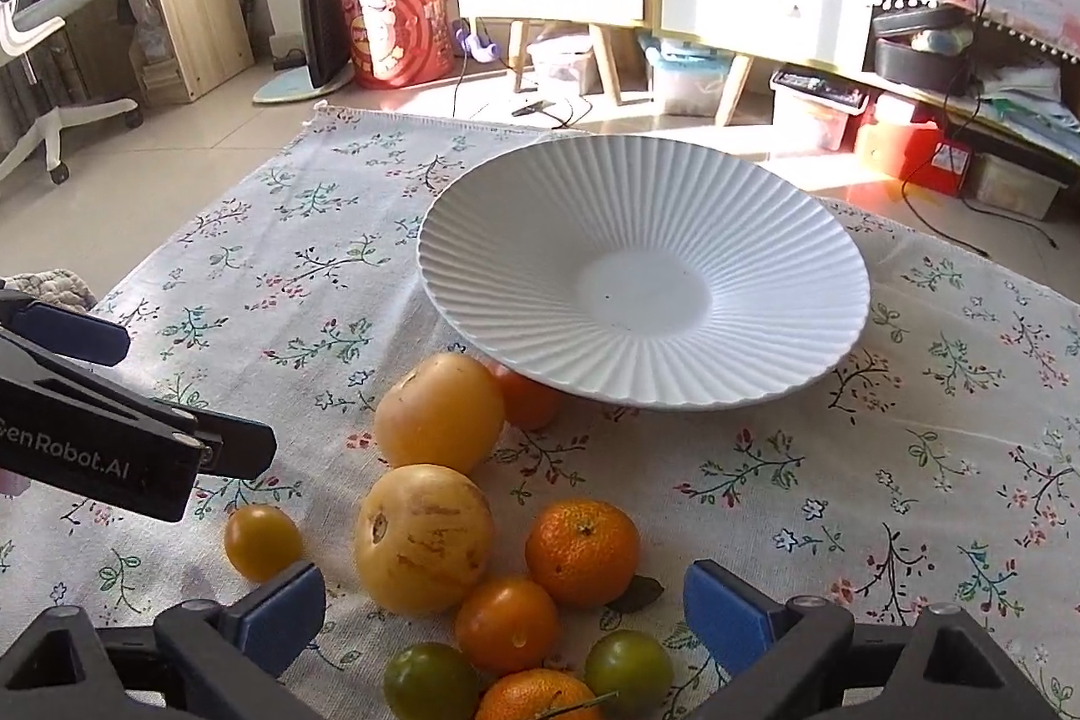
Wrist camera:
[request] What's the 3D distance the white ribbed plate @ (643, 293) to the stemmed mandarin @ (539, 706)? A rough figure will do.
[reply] 21 centimetres
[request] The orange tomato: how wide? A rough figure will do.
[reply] 3 centimetres
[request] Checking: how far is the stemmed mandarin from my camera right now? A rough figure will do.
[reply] 16 centimetres
